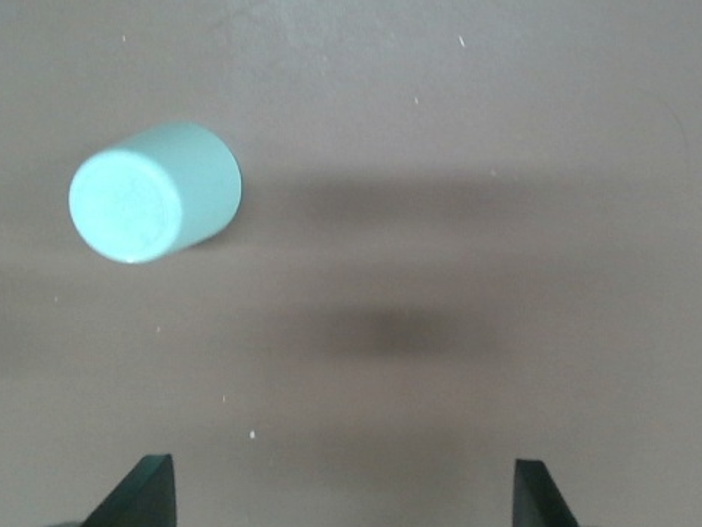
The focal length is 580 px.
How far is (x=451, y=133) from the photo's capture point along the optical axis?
34.7 cm

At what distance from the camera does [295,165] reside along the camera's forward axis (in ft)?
1.178

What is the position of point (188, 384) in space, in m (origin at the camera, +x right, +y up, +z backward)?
(-0.113, -0.084, -0.408)

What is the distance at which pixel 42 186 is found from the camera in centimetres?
37.3

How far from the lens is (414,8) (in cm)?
32.8

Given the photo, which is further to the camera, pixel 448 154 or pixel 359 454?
pixel 359 454

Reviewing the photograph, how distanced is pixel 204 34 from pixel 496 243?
216 millimetres

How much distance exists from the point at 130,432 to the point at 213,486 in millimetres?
72

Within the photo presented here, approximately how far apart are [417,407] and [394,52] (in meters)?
0.235

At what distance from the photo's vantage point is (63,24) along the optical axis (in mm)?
343

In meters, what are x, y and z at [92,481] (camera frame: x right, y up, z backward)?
(-0.191, -0.161, -0.436)

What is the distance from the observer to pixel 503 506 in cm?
42.2

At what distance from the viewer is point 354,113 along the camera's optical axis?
34.7 centimetres

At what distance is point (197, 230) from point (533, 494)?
238mm

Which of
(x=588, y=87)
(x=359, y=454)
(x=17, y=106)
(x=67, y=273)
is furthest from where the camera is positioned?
(x=359, y=454)

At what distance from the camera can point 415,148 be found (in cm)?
35.1

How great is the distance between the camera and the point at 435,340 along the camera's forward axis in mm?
386

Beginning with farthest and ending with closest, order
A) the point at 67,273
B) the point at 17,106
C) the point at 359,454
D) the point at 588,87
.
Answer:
1. the point at 359,454
2. the point at 67,273
3. the point at 17,106
4. the point at 588,87

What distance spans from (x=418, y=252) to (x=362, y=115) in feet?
0.304

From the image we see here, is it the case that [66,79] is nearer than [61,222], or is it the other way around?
[66,79]

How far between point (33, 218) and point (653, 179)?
0.393m

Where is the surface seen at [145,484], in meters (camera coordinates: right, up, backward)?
(-0.047, -0.051, -0.135)

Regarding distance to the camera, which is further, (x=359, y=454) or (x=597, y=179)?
(x=359, y=454)
